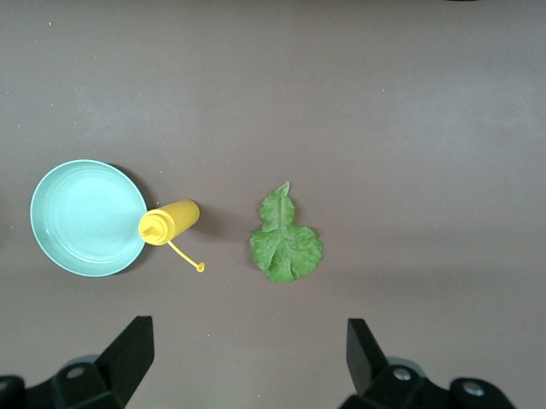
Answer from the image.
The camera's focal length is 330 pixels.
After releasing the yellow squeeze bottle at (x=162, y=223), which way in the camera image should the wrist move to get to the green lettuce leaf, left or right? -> Right
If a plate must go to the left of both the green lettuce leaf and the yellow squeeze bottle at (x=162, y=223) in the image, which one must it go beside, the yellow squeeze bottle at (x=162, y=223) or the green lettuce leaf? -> The yellow squeeze bottle
